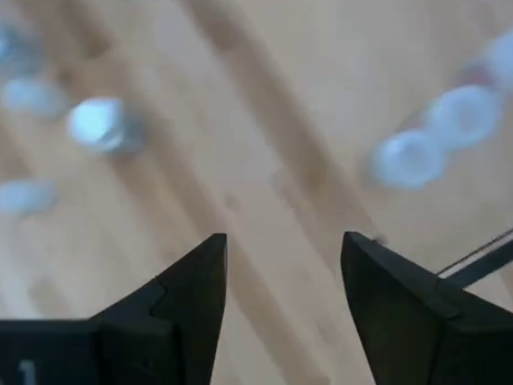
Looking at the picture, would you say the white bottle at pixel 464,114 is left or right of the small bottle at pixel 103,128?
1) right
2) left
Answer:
1)
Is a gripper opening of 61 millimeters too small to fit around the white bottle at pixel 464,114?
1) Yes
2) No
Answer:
1)
